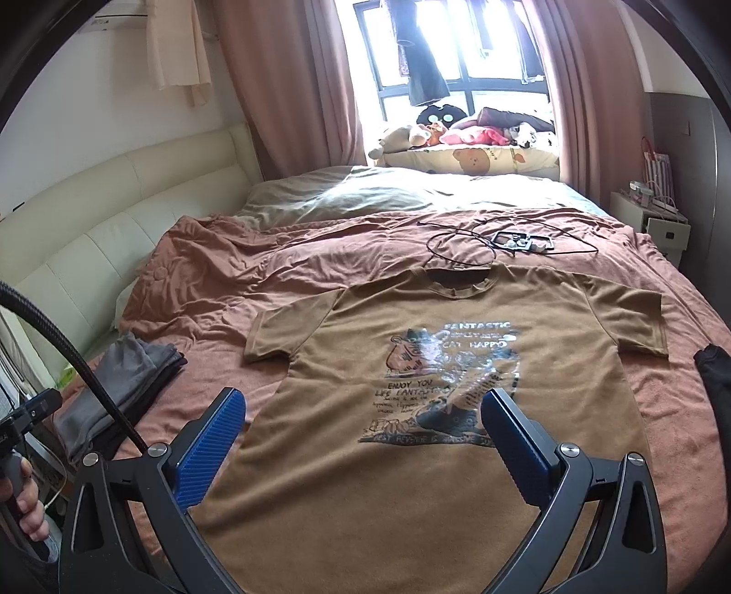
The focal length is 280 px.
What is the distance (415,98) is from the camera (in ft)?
4.735

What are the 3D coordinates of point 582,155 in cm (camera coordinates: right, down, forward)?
(118.9, -82.1, 105.9)

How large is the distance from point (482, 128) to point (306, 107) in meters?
1.037

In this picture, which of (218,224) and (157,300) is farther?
(218,224)

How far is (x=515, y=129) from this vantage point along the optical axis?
4.513 ft

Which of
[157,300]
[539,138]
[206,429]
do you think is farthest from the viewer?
[539,138]

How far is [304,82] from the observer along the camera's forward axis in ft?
3.854

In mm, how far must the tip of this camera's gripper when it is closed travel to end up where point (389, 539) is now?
222

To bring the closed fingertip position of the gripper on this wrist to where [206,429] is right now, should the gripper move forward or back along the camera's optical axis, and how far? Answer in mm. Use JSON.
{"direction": "back", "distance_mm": 51}

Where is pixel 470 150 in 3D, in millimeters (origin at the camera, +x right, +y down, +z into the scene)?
(602, -881, 1376)

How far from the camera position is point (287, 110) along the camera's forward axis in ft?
4.226

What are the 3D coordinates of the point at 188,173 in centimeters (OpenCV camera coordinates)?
(-84.3, -63.8, 108.3)

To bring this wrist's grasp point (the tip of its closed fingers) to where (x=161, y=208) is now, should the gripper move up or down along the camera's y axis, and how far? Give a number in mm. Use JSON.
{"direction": "up", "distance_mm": 452}

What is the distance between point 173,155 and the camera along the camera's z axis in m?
0.991

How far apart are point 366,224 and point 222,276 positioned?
46.7 cm

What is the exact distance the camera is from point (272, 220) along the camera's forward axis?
1.061 m

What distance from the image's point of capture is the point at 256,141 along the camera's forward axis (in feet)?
4.744

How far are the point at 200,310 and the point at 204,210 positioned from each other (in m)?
0.737

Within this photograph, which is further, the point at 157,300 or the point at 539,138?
the point at 539,138

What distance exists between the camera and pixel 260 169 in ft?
4.846

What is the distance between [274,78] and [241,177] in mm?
629

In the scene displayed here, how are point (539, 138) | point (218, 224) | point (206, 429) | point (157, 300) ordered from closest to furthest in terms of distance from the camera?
point (206, 429), point (157, 300), point (218, 224), point (539, 138)

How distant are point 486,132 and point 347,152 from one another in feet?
2.764

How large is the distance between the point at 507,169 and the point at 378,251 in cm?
125.1

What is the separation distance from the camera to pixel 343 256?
69.9cm

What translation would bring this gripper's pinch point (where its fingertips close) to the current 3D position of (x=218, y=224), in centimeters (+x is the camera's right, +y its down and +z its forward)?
(-55.8, -34.9, 84.0)
